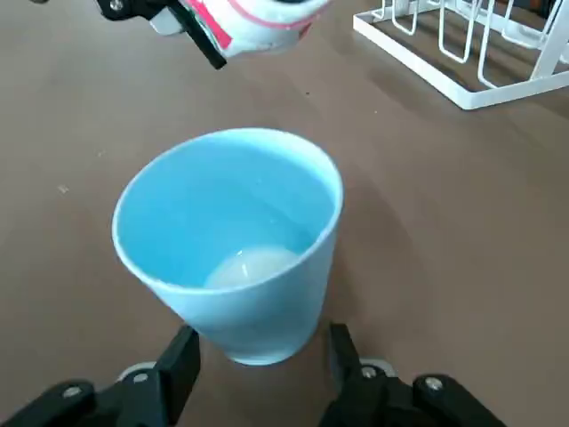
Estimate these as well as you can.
The lateral shift required before the jaws line up with the small light-blue cup is 15 mm to the left.
In the wrist view, the vertical jog that puts the tool tip in line with the small light-blue cup is 65 mm up.
